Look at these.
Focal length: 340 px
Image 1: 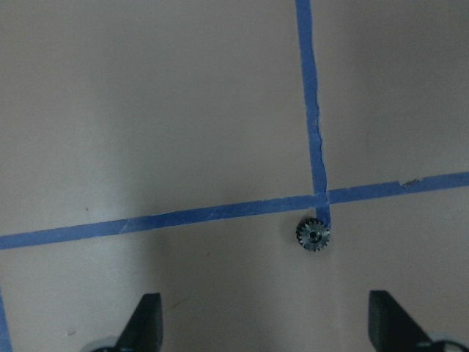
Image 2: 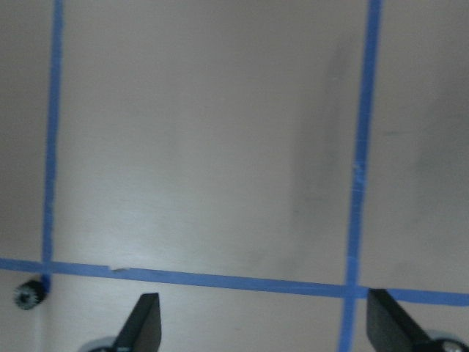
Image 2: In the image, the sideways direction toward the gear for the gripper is left.
